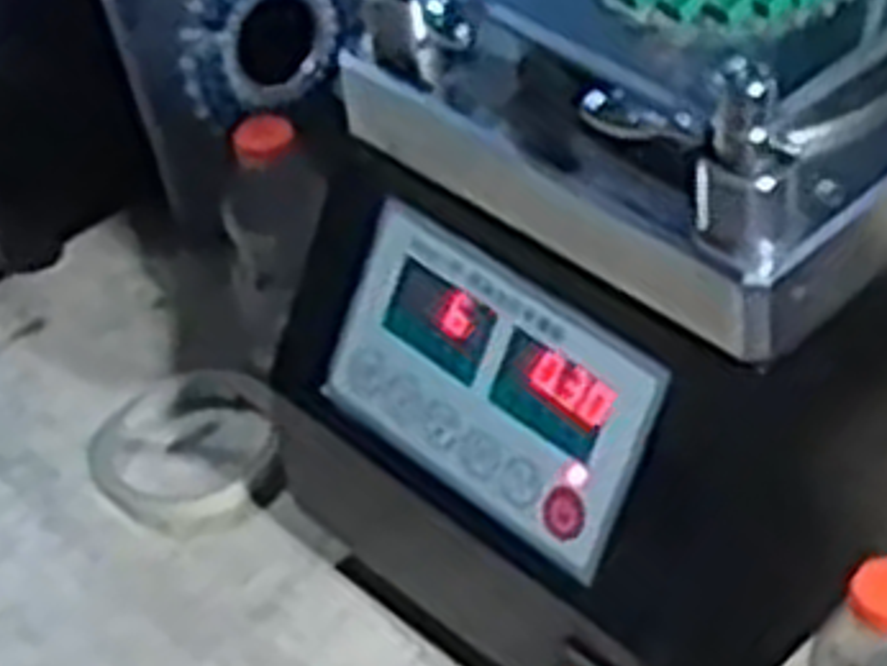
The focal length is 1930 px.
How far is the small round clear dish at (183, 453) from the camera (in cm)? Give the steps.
Endpoints: (87, 453), (277, 453)
Real span ≈ 8.9 cm
Span in pixels = 277 - 87 = 190 px
Depth = focal length · real span / span in pixels = 1930 · 8.9 / 190 = 90.4 cm
